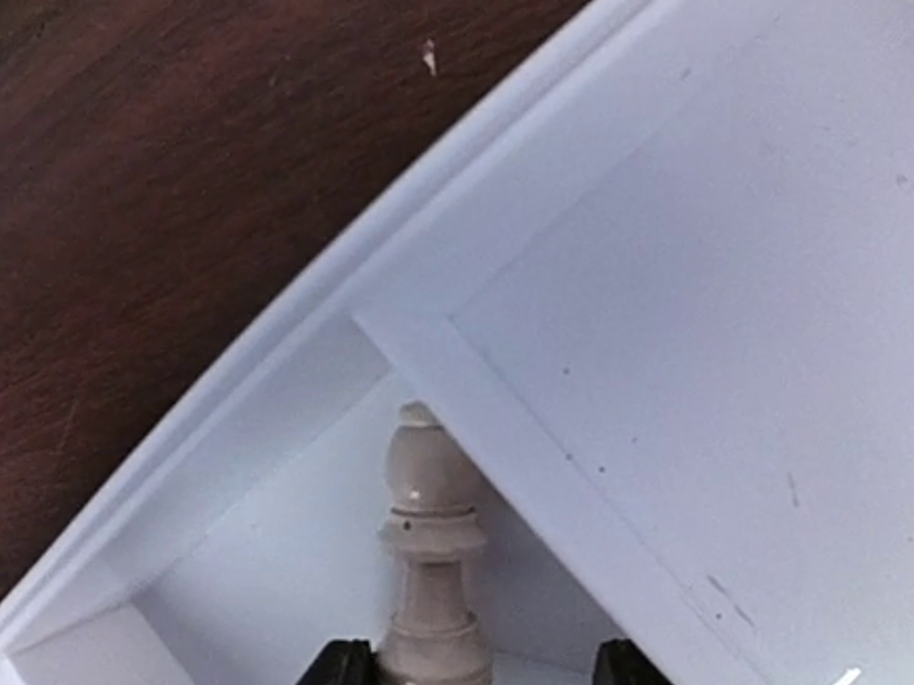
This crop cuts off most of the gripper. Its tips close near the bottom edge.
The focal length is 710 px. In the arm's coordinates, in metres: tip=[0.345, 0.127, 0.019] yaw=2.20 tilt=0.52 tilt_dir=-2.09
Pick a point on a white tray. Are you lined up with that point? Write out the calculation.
White tray: at (757, 288)
Where the gripper would land: (482, 679)
Gap right in the image ≈ 0.039 m
Gap up in the image ≈ 0.055 m
Image right, in the arm's axes = (cos(yaw), sin(yaw)) = (cos(2.20), sin(2.20)) = (-0.589, 0.808)
Image up, in the arm's axes = (-sin(yaw), cos(yaw)) = (-0.808, -0.589)
Move = gap right * image right + gap up * image up = 0.039 * (-0.589, 0.808) + 0.055 * (-0.808, -0.589) = (-0.067, -0.001) m
Target = tip + move = (0.345, 0.127) + (-0.067, -0.001) = (0.278, 0.126) m
Distance to move = sqrt((-0.067)^2 + (-0.001)^2) = 0.067 m
Lined up (within 0.02 m)? 0.067 >= 0.02, so no
